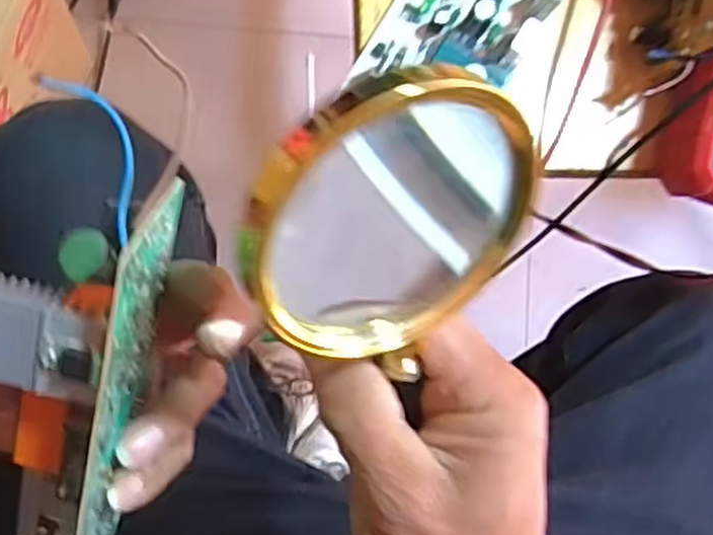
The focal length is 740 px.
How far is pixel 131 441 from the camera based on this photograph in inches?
10.11

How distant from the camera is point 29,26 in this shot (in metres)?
0.657

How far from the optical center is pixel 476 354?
24.8 cm

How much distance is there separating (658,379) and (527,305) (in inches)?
16.01

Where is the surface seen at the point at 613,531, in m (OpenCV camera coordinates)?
(0.161, 0.170, 0.487)

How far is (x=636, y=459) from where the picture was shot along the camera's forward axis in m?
0.513

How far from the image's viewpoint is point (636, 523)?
48.9cm

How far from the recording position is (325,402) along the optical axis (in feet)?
0.798

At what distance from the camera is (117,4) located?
0.904 metres

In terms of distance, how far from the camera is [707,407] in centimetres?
54.2

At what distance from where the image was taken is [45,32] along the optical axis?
2.254ft

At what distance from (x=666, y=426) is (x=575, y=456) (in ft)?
0.233

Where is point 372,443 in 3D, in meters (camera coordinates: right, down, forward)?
(0.004, 0.057, 0.237)

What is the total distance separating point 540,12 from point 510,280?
2.023 feet

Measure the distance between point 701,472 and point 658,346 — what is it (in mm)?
90

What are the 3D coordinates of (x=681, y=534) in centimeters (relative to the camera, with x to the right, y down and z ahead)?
(20.4, 17.1, 48.9)

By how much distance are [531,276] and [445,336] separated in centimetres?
72.6
